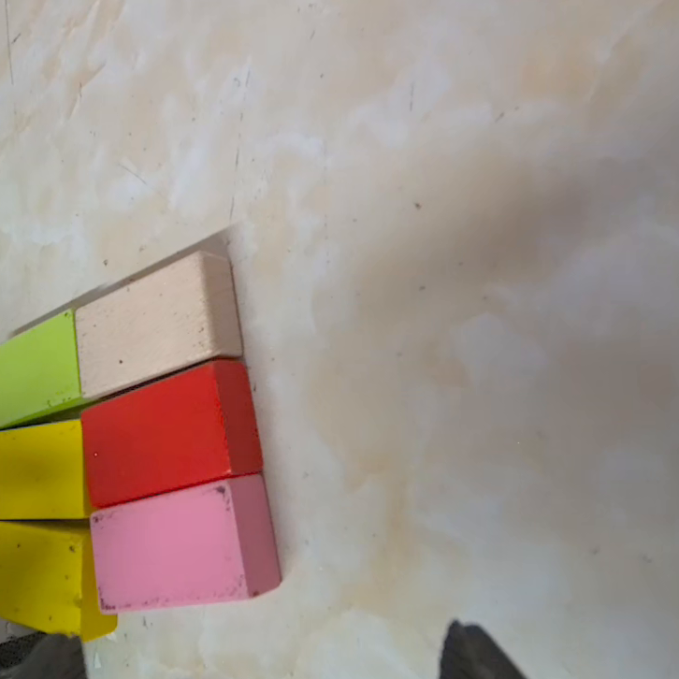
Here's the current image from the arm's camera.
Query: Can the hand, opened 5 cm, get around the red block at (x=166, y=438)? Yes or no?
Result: yes
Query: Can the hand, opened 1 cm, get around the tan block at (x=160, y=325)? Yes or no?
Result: no
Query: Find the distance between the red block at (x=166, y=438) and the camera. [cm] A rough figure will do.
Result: 19 cm
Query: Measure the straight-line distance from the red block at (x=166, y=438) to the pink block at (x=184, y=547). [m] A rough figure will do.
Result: 0.03 m
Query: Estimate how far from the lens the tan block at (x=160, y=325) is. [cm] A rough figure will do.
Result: 20 cm
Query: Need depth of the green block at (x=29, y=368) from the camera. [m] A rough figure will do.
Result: 0.23 m
